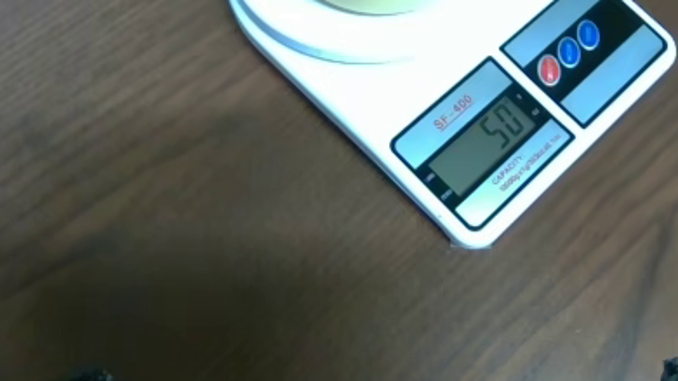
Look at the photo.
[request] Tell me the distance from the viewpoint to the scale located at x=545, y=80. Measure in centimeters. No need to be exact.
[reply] 26 centimeters
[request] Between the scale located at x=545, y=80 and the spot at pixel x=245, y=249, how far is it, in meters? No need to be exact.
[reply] 0.16 meters
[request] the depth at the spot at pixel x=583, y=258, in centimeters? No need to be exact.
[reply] 24 centimeters
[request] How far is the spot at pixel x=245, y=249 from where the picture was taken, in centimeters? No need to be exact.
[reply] 26 centimeters
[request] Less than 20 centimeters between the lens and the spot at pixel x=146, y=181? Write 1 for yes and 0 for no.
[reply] 0
